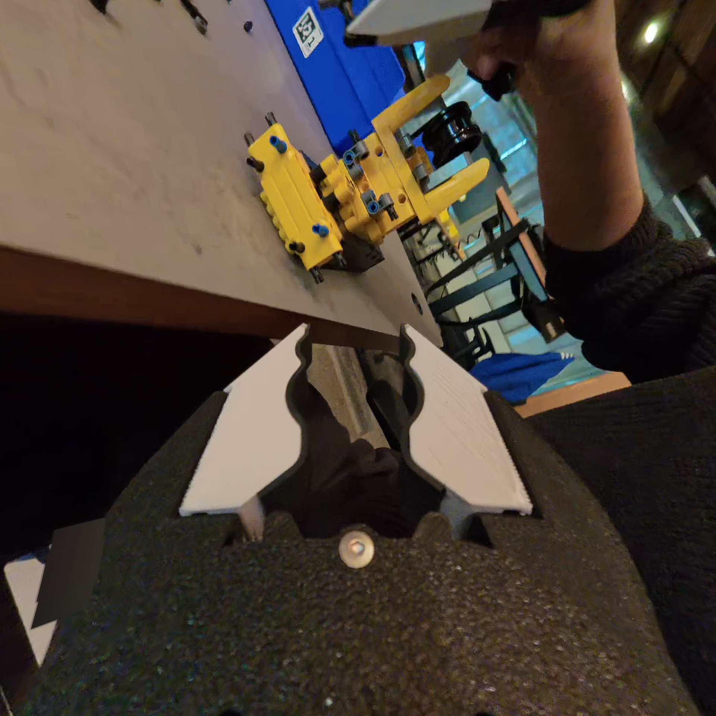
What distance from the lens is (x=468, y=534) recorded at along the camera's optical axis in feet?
0.212

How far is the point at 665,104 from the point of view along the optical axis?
326.0 cm

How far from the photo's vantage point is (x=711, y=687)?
12.2cm

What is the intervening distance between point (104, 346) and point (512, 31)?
0.865 feet

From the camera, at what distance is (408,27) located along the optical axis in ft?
0.451

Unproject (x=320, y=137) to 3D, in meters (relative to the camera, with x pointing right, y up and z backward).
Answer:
(-0.043, 0.251, -0.342)

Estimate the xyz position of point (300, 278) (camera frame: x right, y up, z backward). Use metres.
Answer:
(-0.034, 0.046, -0.176)

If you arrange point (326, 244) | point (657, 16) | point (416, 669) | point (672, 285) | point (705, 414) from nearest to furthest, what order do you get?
point (416, 669) < point (326, 244) < point (705, 414) < point (672, 285) < point (657, 16)

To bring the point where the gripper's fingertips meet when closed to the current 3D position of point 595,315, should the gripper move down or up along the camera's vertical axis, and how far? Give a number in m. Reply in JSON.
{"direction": "up", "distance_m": 0.030}

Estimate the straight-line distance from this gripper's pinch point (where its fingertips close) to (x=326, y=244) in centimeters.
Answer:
5.1

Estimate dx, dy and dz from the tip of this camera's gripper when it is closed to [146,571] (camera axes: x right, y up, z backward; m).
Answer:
(-0.037, -0.052, 0.100)

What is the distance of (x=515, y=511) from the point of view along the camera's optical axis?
0.062 metres

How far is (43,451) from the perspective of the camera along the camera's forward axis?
0.116 meters

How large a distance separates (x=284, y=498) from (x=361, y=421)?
63.05 inches

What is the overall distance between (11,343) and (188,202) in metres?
0.081

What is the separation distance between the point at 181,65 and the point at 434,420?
8.73 inches

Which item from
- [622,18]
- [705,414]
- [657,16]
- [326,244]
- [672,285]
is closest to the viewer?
[326,244]

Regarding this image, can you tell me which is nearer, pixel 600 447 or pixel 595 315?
pixel 600 447

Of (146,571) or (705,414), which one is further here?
(705,414)

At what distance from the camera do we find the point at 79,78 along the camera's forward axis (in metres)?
0.104

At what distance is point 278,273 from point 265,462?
114 millimetres

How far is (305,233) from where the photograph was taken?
16.4 cm

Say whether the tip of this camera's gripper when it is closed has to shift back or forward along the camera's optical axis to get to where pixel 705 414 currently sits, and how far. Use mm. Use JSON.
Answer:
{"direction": "forward", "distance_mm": 48}

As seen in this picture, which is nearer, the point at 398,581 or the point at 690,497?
the point at 398,581

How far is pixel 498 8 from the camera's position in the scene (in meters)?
0.134

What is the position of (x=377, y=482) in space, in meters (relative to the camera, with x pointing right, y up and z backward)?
(0.020, -0.127, -0.307)
